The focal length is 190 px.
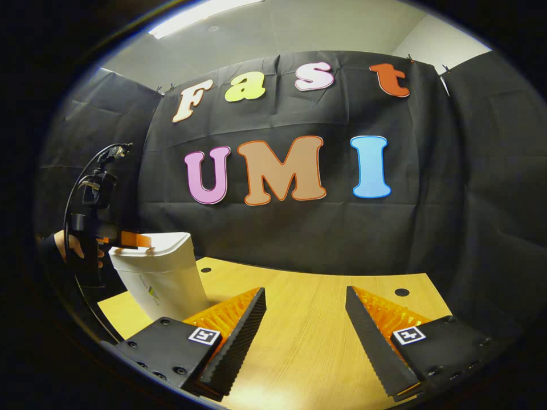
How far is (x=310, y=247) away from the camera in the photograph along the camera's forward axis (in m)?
0.750

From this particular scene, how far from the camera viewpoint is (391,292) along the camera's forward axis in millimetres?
460

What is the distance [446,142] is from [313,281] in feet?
2.855

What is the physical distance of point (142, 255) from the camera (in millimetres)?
297

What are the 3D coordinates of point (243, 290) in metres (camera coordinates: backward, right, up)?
(-0.592, -0.115, -0.335)

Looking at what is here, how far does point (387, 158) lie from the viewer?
2.000 feet

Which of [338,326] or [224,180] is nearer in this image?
[338,326]

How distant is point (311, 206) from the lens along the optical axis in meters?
0.733

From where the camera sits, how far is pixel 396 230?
0.618 meters

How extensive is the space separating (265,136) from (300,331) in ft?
2.631

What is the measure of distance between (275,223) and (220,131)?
567mm

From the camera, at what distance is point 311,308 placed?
1.503 ft

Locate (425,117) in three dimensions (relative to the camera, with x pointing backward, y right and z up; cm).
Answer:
(-51.5, 61.1, 45.6)

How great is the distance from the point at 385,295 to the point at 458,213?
52.4 centimetres

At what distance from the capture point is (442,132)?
497 mm

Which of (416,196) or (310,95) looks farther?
(310,95)

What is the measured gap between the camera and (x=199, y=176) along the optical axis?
0.879 metres

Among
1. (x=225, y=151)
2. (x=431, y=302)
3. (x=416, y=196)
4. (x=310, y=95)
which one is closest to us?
(x=431, y=302)

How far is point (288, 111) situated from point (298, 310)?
84.7 centimetres

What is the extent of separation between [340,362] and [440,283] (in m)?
0.725

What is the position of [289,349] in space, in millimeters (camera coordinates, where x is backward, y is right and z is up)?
(-293, 20, -355)

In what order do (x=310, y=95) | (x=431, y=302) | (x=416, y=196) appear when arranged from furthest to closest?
(x=310, y=95) → (x=416, y=196) → (x=431, y=302)

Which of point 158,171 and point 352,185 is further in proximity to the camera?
point 158,171
